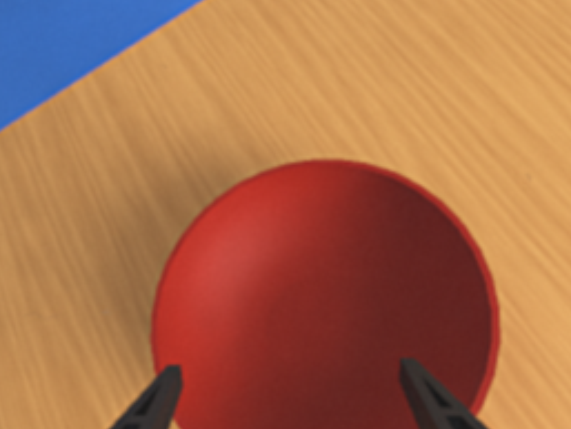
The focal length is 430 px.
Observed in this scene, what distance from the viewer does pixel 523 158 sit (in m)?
0.24

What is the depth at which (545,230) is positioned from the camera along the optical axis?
0.716 feet

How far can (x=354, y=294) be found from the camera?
217mm

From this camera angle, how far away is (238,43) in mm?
312

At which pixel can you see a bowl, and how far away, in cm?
(321, 327), 21.2 cm

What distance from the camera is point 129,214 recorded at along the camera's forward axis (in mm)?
269
